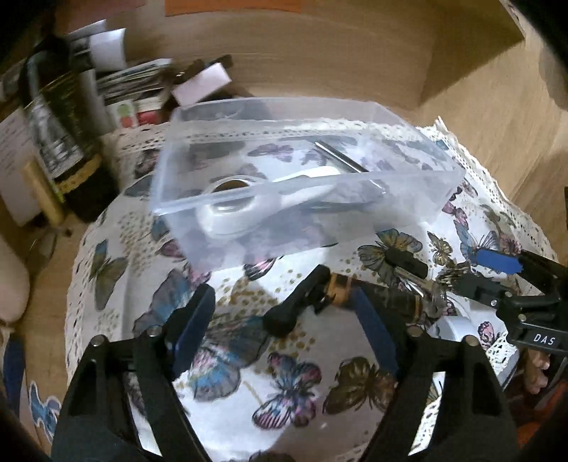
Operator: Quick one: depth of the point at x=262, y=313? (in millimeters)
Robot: approximately 137 mm
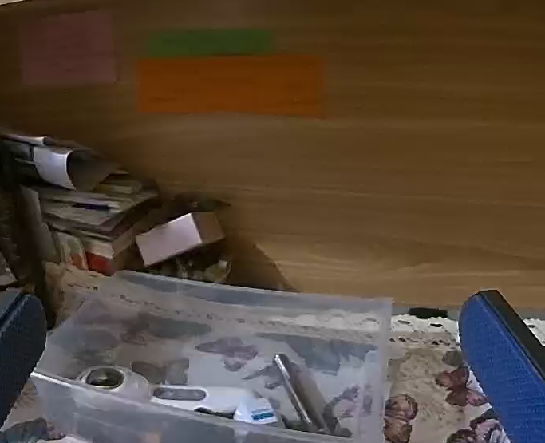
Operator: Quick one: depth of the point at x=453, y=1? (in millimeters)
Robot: approximately 403 mm
